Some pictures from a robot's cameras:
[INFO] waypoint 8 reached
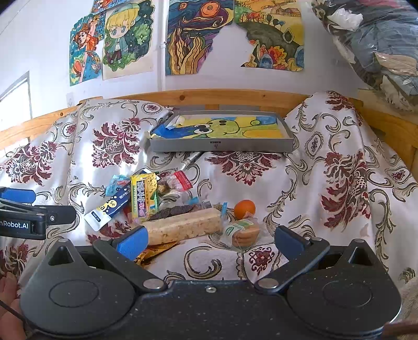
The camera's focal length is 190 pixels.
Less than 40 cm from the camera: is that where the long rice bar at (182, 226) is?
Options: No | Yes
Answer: Yes
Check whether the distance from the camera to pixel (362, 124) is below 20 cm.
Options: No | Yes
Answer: No
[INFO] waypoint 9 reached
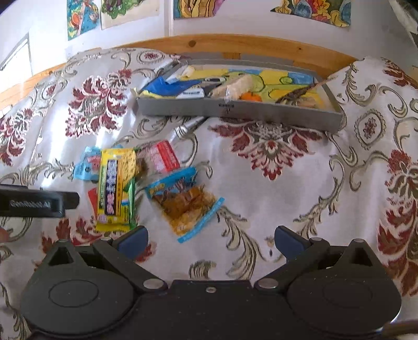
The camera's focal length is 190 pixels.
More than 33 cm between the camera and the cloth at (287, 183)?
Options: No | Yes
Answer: No
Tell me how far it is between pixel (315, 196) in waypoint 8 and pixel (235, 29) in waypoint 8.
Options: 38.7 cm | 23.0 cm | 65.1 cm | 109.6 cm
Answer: 65.1 cm
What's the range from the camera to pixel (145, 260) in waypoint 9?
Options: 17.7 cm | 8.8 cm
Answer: 17.7 cm
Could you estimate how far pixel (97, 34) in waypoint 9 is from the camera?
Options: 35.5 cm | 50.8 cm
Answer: 50.8 cm
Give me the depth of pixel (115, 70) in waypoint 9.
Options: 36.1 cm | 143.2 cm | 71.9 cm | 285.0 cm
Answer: 36.1 cm
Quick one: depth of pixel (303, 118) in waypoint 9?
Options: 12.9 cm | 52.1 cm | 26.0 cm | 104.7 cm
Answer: 26.0 cm
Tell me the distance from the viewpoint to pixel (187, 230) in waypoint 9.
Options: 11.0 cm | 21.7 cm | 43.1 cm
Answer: 21.7 cm
